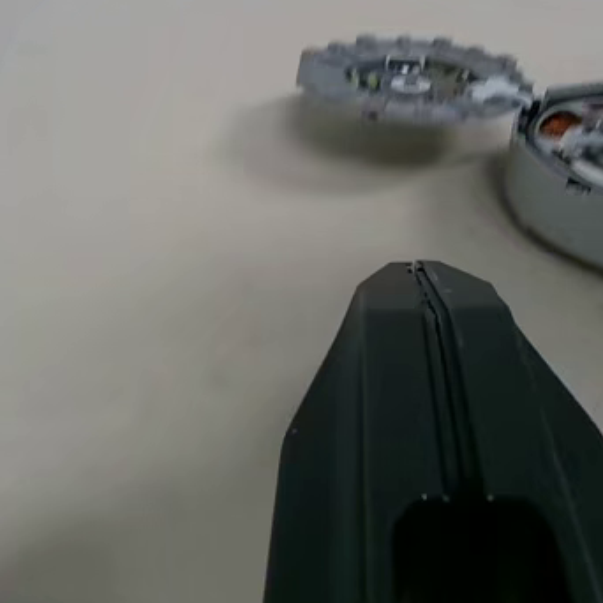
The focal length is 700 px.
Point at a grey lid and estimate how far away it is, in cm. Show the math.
Pixel: (409, 81)
Endpoints: (298, 75), (529, 86)
Size in the image = √((529 − 298)² + (86 − 75)²) = 231 px
Real size ≈ 8.6 cm
Distance from the camera = focal length × real size / size in the image = 700 × 8.6 / 231 = 26.1 cm
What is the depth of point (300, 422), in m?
0.072
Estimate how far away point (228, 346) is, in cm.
17.4
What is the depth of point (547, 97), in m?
0.249
